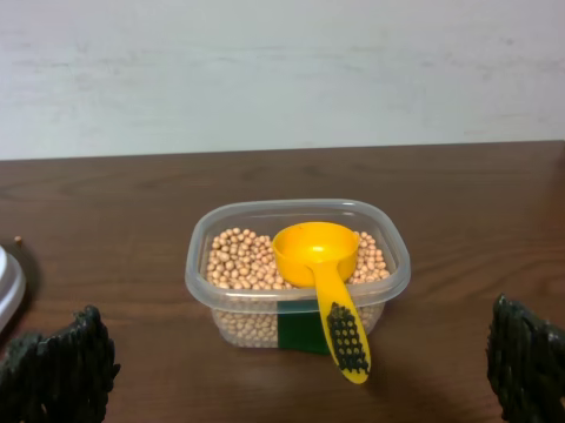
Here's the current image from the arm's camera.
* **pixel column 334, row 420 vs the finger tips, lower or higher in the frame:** lower
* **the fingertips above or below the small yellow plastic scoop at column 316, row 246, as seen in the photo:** below
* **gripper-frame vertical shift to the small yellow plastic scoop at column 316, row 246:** 0.083 metres down
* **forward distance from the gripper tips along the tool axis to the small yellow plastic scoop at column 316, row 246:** 0.195 metres
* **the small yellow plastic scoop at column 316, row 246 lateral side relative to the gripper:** right
